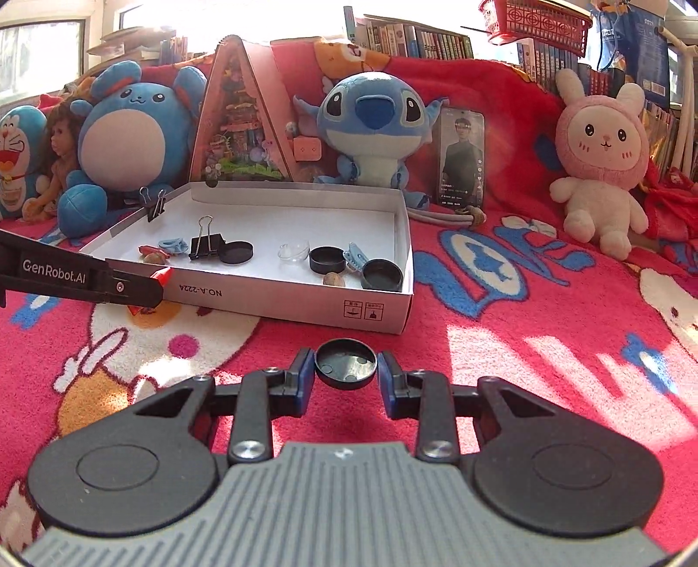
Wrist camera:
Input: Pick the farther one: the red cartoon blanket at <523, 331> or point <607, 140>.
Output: point <607, 140>
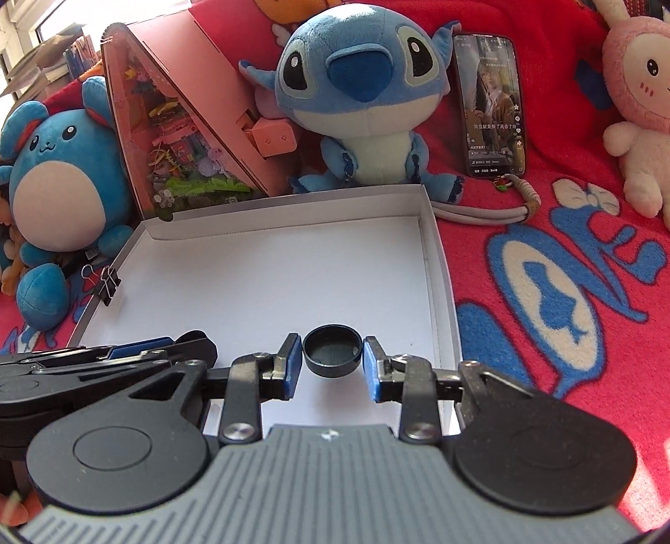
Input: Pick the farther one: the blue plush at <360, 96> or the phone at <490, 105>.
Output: phone
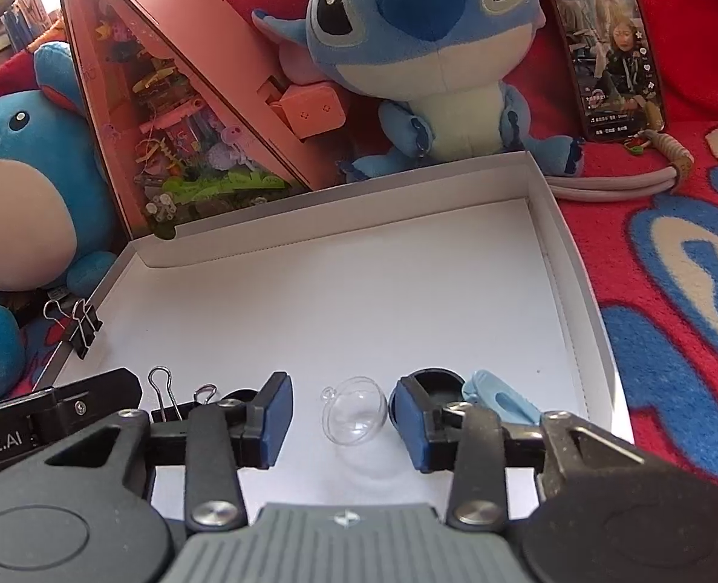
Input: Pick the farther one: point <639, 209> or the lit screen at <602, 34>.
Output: lit screen at <602, 34>
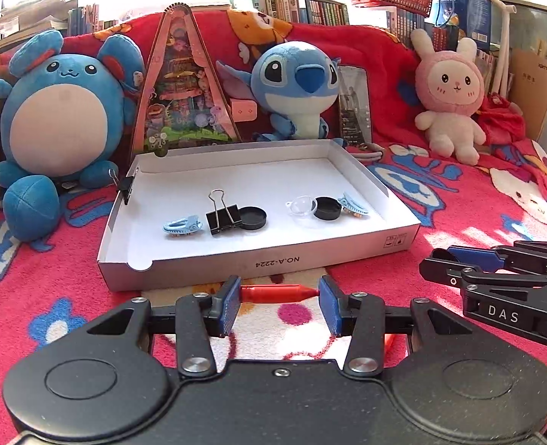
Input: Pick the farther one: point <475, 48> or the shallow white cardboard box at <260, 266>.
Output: point <475, 48>
